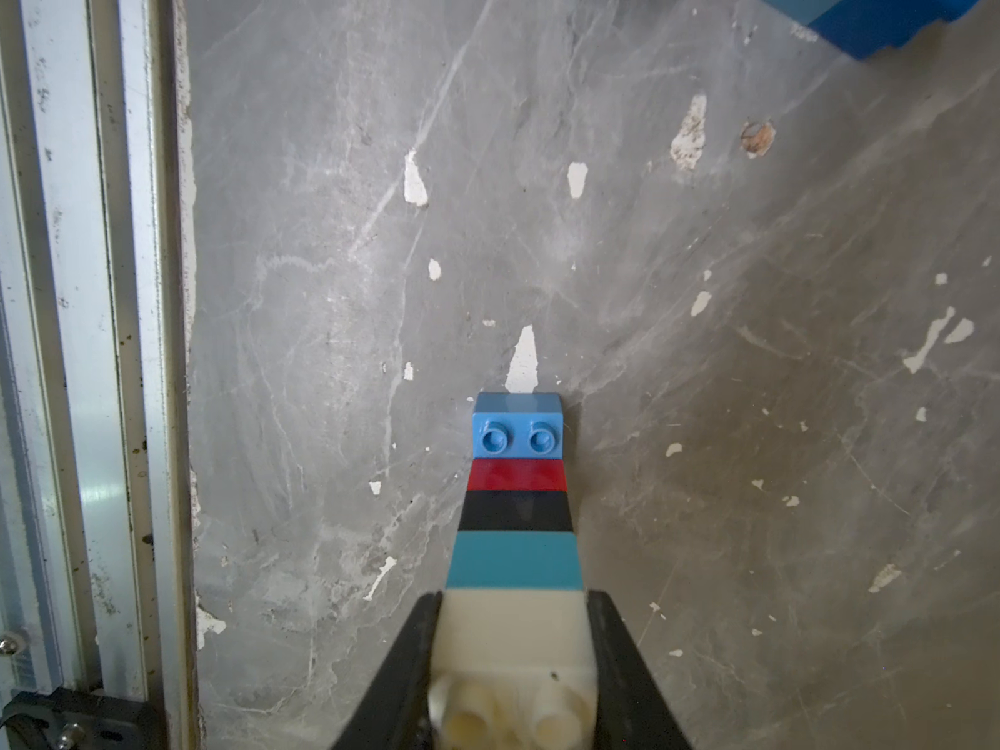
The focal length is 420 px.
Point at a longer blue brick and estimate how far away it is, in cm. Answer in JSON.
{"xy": [498, 558], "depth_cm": 9.8}
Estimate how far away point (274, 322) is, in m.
0.154
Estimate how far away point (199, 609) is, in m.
0.197
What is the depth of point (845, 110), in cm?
12.9
